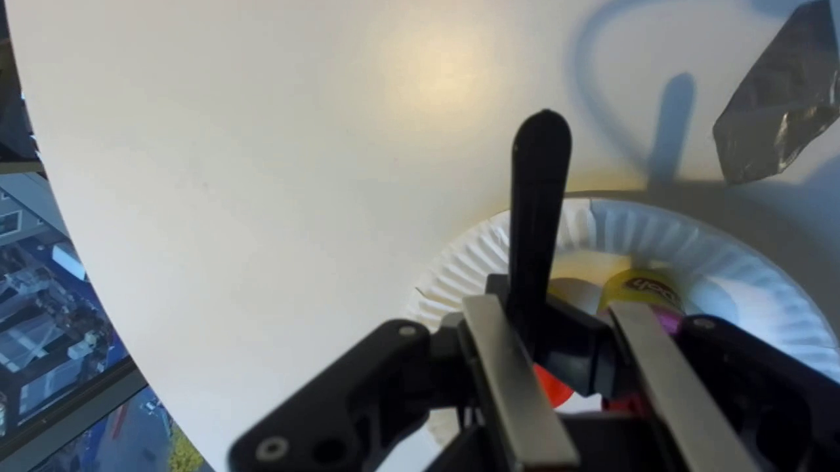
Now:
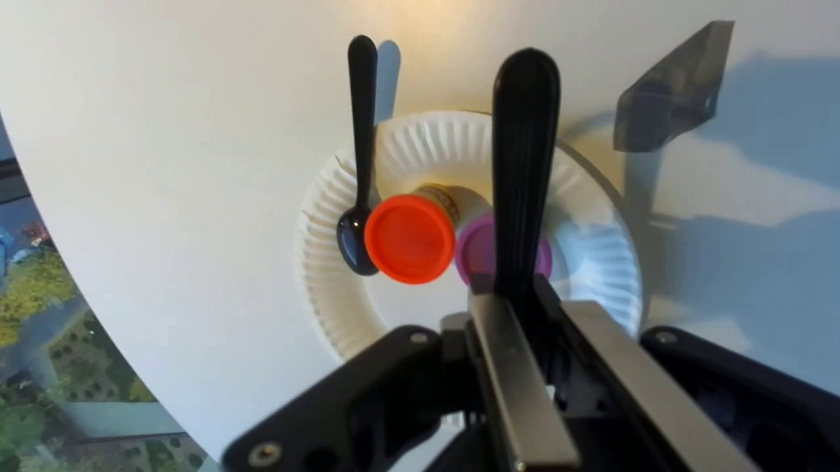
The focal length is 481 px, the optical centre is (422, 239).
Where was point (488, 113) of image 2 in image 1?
[562, 193]
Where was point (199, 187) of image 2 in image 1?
[298, 350]
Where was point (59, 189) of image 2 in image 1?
[180, 384]
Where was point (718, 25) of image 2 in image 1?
[806, 9]
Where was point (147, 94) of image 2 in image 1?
[229, 278]
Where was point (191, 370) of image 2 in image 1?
out of view
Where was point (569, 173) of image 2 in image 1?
[684, 231]
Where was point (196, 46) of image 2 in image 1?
[258, 222]
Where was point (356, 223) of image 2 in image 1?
hidden
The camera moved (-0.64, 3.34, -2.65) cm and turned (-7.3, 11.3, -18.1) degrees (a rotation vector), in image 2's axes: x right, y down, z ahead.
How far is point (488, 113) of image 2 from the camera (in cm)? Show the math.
In image 1: (562, 193)
Lens distortion: small
With the camera's turn undone = (562, 193) rotated by (7.3, -11.3, 18.1) degrees = (483, 164)
Parallax in y = 164 - 113 = 51 px
Pixels from centre = 164 - 239 = -75 px
Depth = (focal length * move down - pixels from centre * move ahead) / parallax = (481 * 3.34 - (-75) * (-2.65)) / 51 = (1606.54 - 198.75) / 51 = 1407.79 / 51 = 27.6 cm
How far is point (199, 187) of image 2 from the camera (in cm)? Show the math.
In image 1: (298, 350)
Lens distortion: small
With the camera's turn undone = (298, 350) rotated by (7.3, -11.3, 18.1) degrees = (173, 232)
Parallax in y = 232 - 187 = 45 px
Pixels from centre = 232 - 239 = -7 px
Depth = (focal length * move down - pixels from centre * move ahead) / parallax = (481 * 3.34 - (-7) * (-2.65)) / 45 = (1606.54 - 18.55) / 45 = 1587.99 / 45 = 35.3 cm
